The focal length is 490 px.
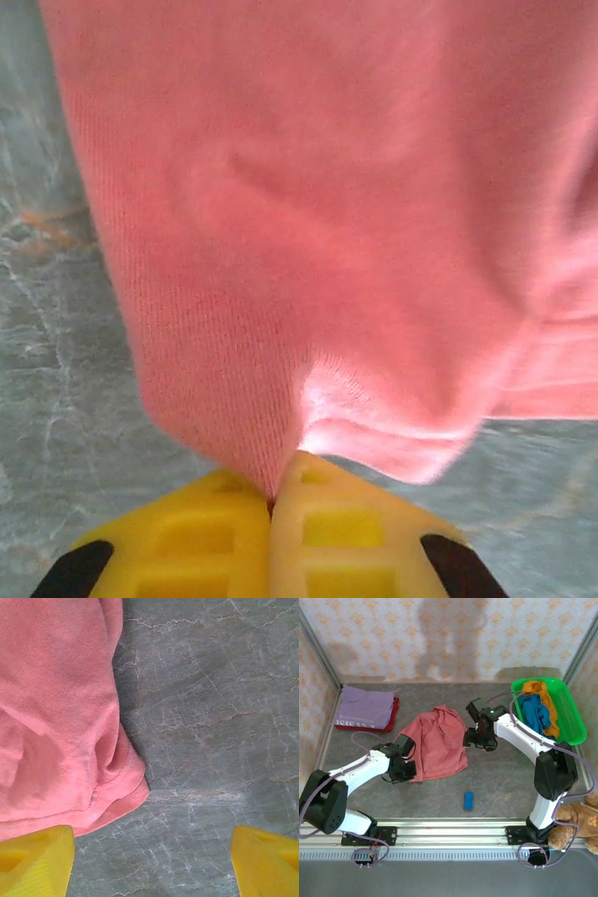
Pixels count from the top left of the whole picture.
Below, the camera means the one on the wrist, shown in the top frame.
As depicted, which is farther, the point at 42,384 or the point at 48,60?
the point at 42,384

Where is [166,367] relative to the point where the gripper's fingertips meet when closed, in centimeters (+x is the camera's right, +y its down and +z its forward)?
(-2.2, -2.1, 0.2)

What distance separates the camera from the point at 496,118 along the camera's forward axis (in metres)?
0.100

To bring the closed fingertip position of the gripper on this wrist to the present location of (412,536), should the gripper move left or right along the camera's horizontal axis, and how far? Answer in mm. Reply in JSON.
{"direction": "right", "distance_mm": 18}

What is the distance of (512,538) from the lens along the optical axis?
6.24 inches

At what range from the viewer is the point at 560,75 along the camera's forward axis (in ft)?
0.320

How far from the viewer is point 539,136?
10.1 centimetres

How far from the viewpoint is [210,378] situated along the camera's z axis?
9.3 centimetres

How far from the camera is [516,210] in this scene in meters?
0.105

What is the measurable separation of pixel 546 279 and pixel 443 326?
0.025m

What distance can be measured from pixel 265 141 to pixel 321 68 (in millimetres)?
16

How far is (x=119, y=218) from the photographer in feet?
0.296

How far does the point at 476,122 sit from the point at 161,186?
6.4 centimetres

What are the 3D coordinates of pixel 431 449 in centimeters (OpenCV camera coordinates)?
(3.3, 3.8, 12.4)

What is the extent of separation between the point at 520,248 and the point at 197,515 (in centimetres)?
8.4

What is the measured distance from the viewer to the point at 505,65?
0.097 m

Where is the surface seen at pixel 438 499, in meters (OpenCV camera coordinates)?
(0.040, 0.059, 0.144)

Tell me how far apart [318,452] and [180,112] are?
8.3 centimetres

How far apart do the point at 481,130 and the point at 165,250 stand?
2.67 inches

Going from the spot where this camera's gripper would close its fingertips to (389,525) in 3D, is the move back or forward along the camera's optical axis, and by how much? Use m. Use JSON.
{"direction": "back", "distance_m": 0.027}

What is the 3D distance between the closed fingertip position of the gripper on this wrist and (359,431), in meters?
0.031

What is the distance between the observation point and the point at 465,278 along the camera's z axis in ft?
0.360

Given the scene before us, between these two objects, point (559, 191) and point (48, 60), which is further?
point (559, 191)

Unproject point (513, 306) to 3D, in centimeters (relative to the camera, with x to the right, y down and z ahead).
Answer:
(4.8, 0.2, 11.3)
